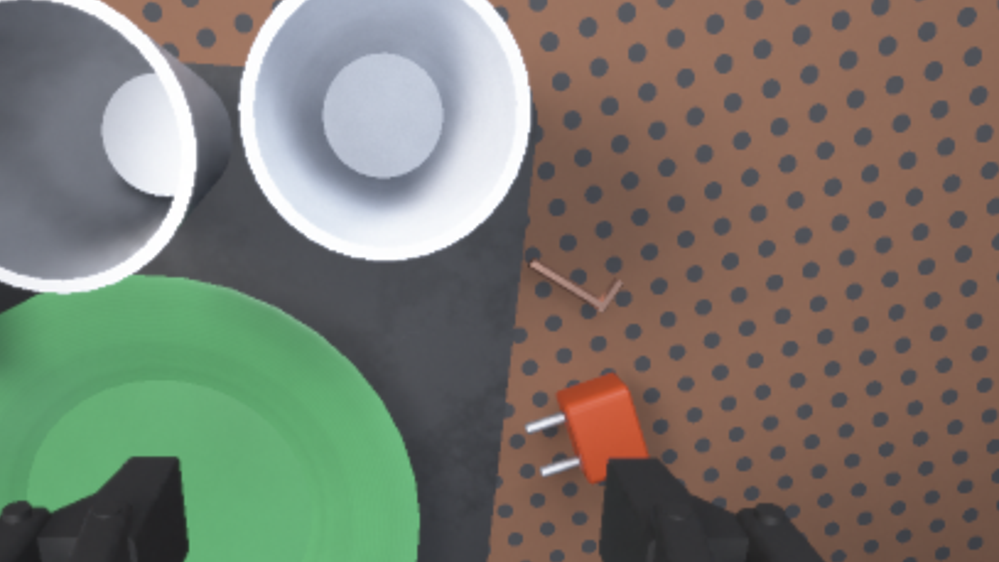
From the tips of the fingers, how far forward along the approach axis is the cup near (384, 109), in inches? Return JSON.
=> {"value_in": 5.7}
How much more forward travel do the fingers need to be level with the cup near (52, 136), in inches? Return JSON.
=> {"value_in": 4.2}
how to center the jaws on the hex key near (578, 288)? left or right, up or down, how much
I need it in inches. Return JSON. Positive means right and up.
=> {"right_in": 2.6, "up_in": 0.2}
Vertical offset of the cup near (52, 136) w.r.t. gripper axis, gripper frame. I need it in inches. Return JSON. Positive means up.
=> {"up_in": 2.4}
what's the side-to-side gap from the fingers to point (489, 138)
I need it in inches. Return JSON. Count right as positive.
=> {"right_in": 1.0}
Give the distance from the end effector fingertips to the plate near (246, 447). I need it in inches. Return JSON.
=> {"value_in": 6.2}
